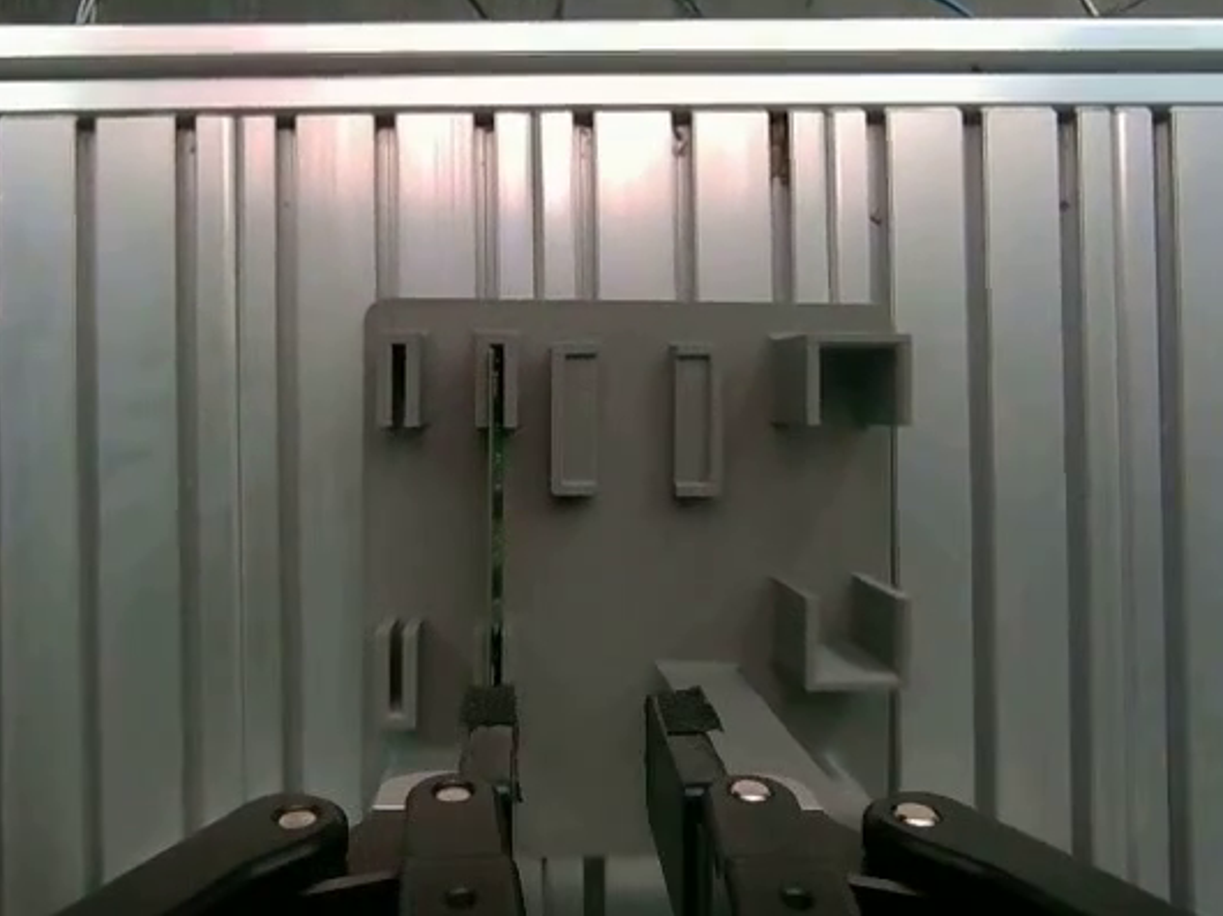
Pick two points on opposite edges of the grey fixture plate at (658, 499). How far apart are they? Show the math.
Real size ~ 21.5 cm
Edges: (632, 853), (637, 304)
Size in the image = sqrt((637 - 632)**2 + (853 - 304)**2) = 549 px
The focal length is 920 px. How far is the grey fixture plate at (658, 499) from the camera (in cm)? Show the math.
Depth = focal length * real size / size in the image = 920 * 21.5 / 549 = 36.0 cm
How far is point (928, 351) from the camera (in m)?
0.368
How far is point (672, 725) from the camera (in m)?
0.137
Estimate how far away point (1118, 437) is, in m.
0.368
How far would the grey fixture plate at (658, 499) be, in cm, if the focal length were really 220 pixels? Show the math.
Depth = focal length * real size / size in the image = 220 * 21.5 / 549 = 8.6 cm
